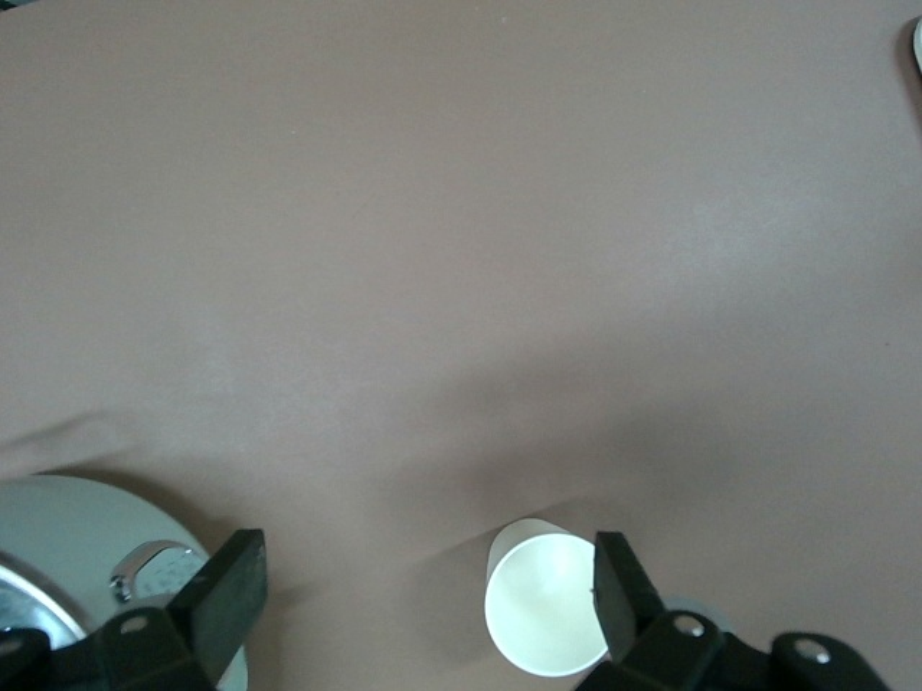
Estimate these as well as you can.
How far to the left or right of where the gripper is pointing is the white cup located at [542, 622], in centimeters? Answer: 5.2 cm to the right, more or less.
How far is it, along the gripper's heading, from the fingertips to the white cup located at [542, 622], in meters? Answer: Approximately 0.128 m.
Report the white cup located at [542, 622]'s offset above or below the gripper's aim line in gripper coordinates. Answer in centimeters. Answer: It's 9.6 cm down in the gripper's frame.
